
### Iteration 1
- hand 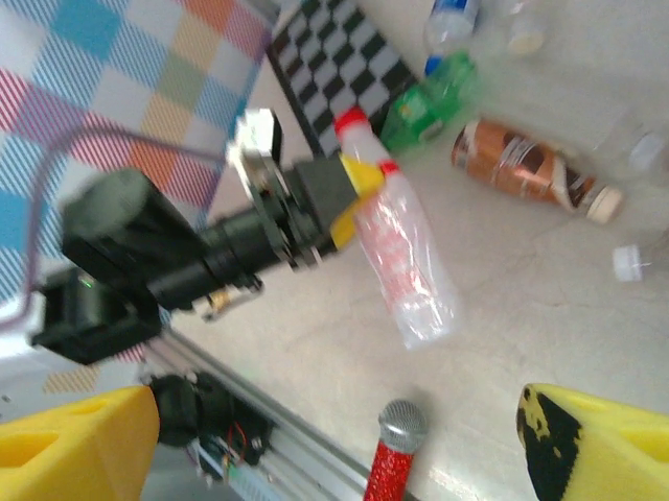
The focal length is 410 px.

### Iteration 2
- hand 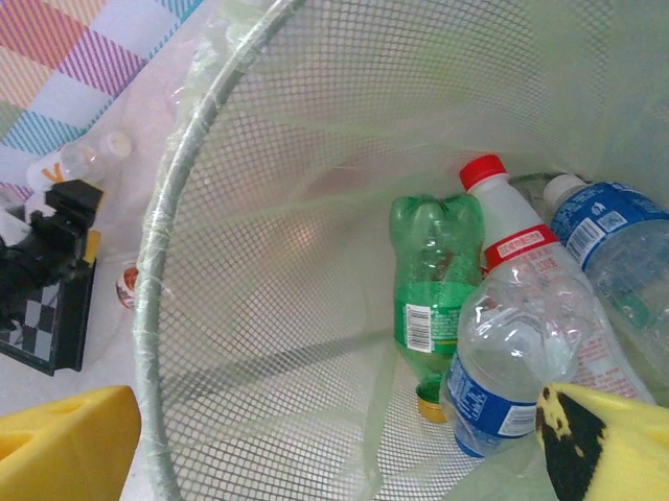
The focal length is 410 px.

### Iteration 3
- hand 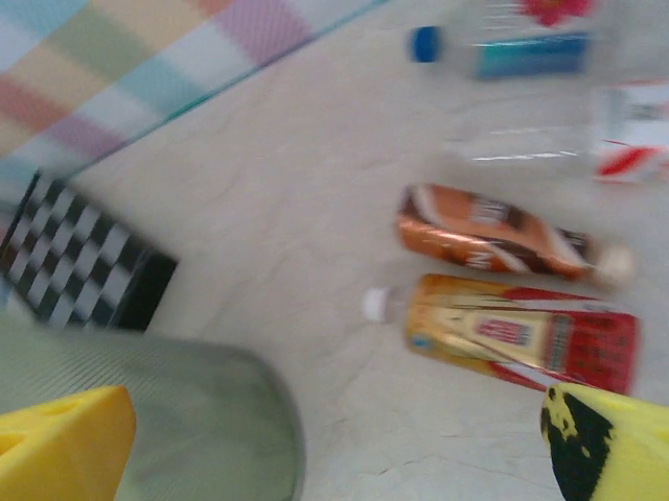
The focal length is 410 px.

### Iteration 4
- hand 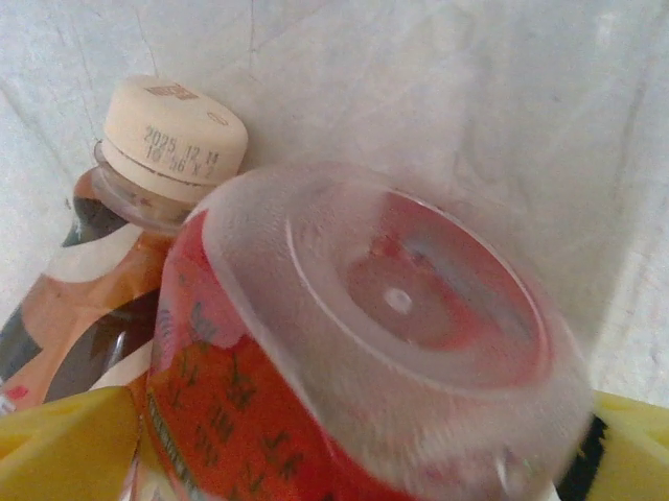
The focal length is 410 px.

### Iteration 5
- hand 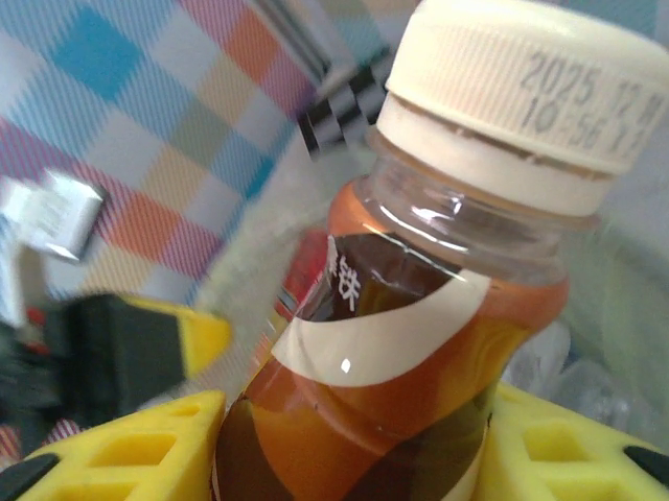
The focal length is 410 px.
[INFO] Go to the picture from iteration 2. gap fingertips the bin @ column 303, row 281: 14 cm
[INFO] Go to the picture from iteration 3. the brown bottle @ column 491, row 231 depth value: 29 cm
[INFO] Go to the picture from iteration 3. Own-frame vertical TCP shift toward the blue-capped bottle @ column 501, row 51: up
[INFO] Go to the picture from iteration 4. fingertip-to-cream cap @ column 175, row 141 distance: 7 cm
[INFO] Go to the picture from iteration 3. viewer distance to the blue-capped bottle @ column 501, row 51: 33 cm
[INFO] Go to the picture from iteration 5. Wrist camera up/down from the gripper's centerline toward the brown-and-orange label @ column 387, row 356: up
